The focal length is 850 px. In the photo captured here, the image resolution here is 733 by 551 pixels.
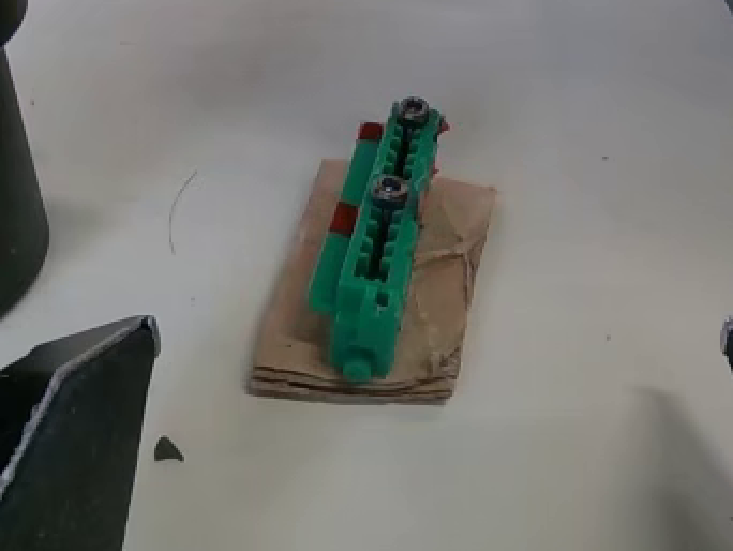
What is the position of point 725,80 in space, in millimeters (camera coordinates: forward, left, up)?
(189, -80, 44)

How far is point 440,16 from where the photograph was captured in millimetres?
199

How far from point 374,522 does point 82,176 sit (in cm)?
8.2

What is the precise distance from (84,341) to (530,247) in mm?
81

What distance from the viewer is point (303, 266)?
0.429 ft

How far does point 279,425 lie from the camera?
11.2 cm

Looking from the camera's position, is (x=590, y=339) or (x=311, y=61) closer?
(x=590, y=339)

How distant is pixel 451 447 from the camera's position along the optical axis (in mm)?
111

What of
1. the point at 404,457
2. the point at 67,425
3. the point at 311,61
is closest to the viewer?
the point at 67,425

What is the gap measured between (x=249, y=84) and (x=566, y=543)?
0.110 meters

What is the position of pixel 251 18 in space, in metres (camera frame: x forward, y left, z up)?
(0.192, 0.026, 0.058)

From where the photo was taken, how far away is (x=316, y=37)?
0.187 meters

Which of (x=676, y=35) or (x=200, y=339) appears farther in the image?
(x=676, y=35)

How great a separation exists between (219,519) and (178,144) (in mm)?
78

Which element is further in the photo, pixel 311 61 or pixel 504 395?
pixel 311 61

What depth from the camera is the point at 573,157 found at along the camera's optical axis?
16.1cm

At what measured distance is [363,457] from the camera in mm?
109

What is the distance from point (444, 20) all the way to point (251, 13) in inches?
1.74

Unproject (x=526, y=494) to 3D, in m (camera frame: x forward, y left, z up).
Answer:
(0.107, -0.020, -0.028)

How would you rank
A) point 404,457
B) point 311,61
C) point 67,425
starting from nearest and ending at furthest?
point 67,425 < point 404,457 < point 311,61

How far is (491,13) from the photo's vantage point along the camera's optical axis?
0.664ft

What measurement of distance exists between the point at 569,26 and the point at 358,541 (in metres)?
0.144

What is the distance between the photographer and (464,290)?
0.416ft
